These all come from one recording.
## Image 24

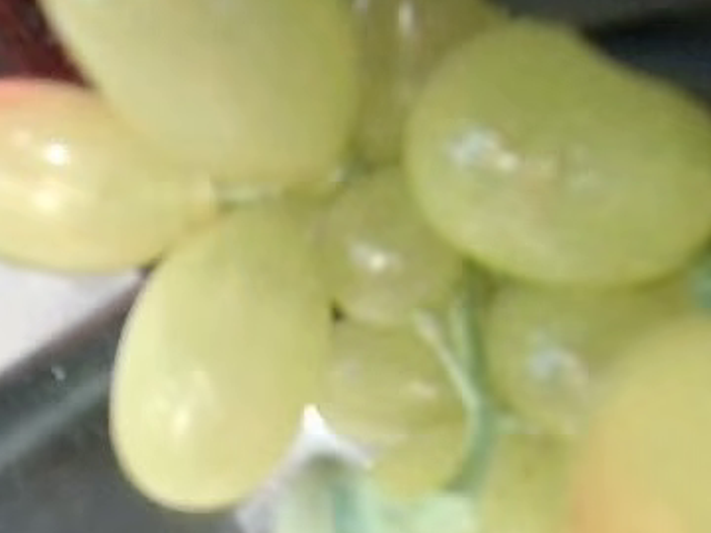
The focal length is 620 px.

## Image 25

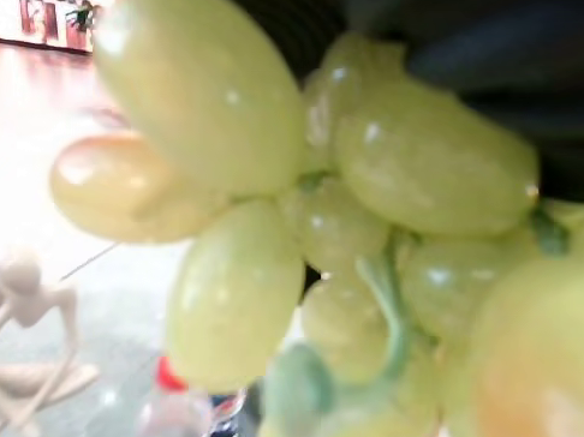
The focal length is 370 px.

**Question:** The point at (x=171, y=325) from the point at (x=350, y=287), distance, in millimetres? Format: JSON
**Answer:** {"answer_mm": 39}

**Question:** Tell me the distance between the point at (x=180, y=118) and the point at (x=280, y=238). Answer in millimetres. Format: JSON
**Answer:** {"answer_mm": 29}

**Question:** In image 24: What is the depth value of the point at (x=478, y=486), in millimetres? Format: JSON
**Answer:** {"answer_mm": 99}

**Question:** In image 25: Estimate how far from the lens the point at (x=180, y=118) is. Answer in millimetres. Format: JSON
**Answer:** {"answer_mm": 67}

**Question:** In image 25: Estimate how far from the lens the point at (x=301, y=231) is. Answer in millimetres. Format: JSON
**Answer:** {"answer_mm": 81}

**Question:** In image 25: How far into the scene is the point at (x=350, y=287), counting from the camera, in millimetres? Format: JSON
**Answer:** {"answer_mm": 84}

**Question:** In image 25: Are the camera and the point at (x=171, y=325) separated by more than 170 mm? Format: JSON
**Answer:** {"answer": false}

